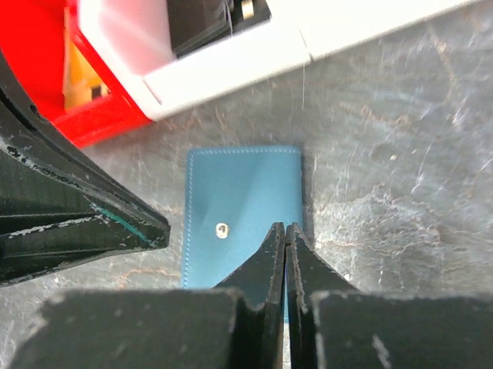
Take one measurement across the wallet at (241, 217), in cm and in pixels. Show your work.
Actual size ≈ 7.5 cm
Edges: (184, 217), (302, 217)
Apparent size = 302 - 184 = 118 px
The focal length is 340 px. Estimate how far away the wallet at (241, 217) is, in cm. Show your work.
Depth = focal length · actual size / apparent size = 340 · 7.5 / 118 = 21.6 cm
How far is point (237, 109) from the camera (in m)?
0.245
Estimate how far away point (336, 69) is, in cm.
21.9
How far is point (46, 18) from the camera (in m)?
0.304
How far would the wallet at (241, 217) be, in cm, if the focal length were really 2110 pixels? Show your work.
Depth = focal length · actual size / apparent size = 2110 · 7.5 / 118 = 134.1 cm
